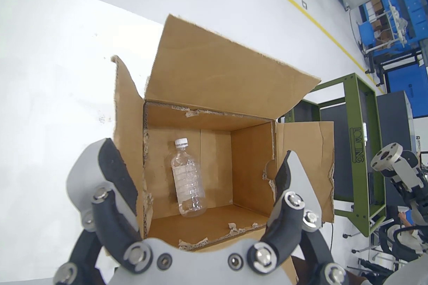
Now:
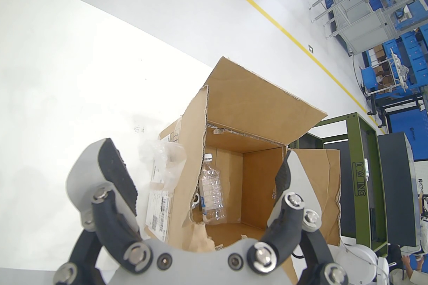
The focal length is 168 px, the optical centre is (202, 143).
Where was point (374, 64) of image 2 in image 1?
[372, 18]
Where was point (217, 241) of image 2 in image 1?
[203, 233]
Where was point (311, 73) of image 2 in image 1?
[306, 33]
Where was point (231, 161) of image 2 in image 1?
[217, 141]
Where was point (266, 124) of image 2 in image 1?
[248, 98]
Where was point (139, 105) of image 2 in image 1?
[101, 91]
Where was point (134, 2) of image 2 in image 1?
out of view
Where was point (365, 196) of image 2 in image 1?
[363, 162]
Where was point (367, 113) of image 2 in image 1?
[365, 71]
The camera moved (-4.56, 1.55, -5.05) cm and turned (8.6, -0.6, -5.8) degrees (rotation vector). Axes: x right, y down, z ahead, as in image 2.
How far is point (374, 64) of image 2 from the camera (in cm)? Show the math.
Match in image 1: (372, 18)
Lens distortion: too large to triangulate
Depth ≈ 390.9 cm
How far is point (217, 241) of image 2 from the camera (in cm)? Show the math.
Match in image 1: (203, 233)
Lens distortion: small
Corrected for the turn = (203, 233) rotated by (-8.6, 0.6, 5.8) degrees = (194, 268)
Parallax in y = 268 − 241 = 27 px
Pixels from centre = 268 − 143 = 125 px
Depth = (focal length × move down − pixels from centre × move ahead) / parallax = (168 × 1.55 − 125 × (-5.05)) / 27 = (260.4 − (-631.25)) / 27 = 891.65 / 27 = 33.0 cm
